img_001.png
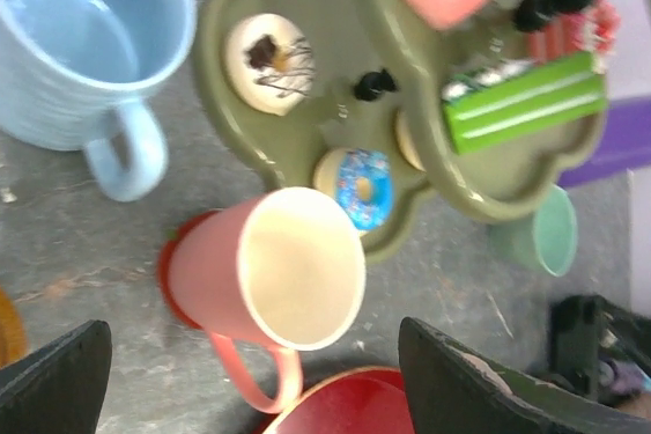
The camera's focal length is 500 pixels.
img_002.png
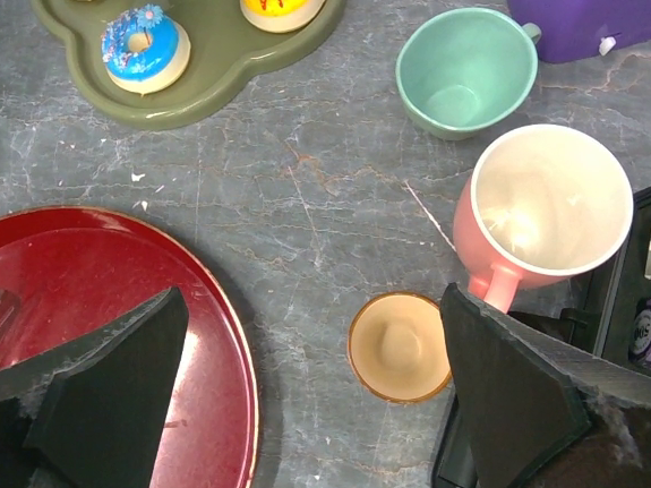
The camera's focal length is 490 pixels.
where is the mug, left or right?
Right.
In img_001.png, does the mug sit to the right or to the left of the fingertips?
Left.
